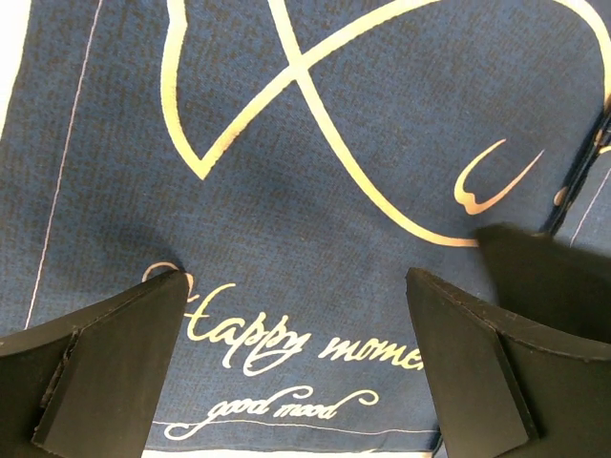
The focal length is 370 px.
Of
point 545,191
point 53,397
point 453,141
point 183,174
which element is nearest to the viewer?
point 53,397

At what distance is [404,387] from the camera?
0.224m

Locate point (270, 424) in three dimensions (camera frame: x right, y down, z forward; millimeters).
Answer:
(-21, 104, 205)

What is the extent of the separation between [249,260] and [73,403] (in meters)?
0.079

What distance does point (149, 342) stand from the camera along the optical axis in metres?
0.115

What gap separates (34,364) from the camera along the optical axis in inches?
2.69

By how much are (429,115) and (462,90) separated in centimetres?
1.6

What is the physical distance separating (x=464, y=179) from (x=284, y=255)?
84 mm

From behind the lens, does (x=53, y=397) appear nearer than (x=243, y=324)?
Yes

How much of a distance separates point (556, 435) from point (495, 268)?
10.9cm

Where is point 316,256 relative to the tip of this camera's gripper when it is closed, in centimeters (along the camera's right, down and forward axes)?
(0.9, -0.7, 0.9)

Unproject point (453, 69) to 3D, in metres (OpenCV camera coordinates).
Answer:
(0.053, -0.061, 0.136)

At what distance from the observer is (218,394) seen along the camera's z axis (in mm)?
180

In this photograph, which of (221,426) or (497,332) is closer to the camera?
(497,332)

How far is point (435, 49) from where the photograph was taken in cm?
13.0

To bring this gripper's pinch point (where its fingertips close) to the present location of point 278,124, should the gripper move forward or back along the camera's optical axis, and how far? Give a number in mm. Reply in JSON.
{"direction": "back", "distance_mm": 23}

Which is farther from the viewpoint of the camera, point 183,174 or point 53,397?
point 183,174

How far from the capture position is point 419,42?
12.7 centimetres

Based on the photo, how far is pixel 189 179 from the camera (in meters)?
0.127

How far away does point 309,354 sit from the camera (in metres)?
0.186

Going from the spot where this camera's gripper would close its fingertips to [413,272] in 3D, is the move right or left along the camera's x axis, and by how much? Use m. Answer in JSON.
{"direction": "right", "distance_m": 0.045}

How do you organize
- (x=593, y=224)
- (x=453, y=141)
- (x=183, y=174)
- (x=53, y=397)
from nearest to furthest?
(x=53, y=397) < (x=183, y=174) < (x=453, y=141) < (x=593, y=224)

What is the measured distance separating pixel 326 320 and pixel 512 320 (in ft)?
0.326

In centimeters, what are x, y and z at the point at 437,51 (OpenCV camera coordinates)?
(4.6, -6.5, 13.1)

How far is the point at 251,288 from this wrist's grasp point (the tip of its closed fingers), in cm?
2.0

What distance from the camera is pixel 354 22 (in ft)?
0.389

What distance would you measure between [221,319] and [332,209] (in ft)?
0.217
